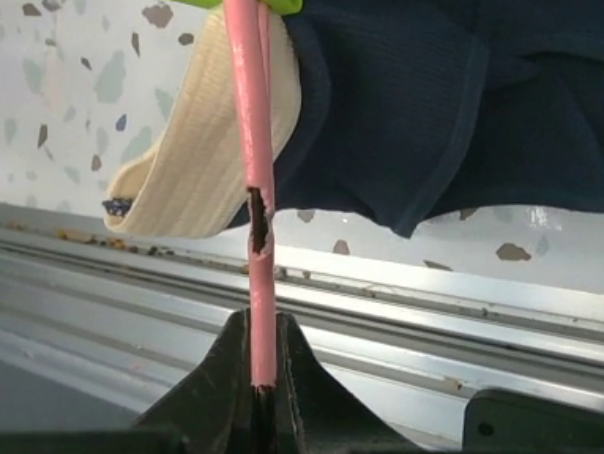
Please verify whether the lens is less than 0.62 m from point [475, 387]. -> yes
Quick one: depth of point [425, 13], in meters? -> 0.205 m
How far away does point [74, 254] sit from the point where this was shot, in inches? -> 16.4 in
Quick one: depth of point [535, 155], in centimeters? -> 23.6 cm
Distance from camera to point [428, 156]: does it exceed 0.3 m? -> no
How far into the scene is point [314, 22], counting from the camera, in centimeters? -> 17.6 cm
